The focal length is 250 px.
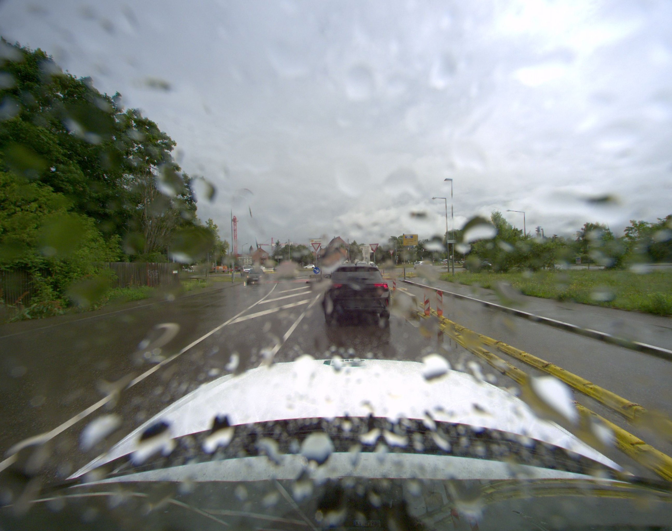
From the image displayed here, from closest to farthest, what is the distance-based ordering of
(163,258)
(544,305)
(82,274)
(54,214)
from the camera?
(544,305) → (82,274) → (54,214) → (163,258)

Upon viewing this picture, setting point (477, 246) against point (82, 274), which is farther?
point (477, 246)

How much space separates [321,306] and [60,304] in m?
10.5

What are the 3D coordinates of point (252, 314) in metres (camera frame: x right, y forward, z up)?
(-2.91, 8.27, -1.63)

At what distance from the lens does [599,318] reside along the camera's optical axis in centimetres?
597

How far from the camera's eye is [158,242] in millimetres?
17056

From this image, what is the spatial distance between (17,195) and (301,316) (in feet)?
42.5

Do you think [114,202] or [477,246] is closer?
[114,202]

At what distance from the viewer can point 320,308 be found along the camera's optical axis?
6.38m

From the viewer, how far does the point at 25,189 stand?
1028cm

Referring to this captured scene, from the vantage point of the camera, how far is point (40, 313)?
871 centimetres

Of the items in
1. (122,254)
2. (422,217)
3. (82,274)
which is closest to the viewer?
(82,274)

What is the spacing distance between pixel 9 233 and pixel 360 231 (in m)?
18.6

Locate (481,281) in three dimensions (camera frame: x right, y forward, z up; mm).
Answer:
(8047, 14399, -1021)

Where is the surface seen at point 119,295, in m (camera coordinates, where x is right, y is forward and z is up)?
(-10.76, 12.20, -1.51)

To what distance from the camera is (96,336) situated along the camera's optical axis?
10089 mm

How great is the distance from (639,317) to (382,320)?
5.92 m

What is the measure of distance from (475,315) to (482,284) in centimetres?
788

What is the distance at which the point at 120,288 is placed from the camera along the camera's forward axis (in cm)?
1315

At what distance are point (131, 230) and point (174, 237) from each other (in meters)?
2.69

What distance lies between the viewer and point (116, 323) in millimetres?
11933

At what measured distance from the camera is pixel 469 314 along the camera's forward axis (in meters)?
6.82

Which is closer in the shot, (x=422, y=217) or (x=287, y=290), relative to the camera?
(x=287, y=290)
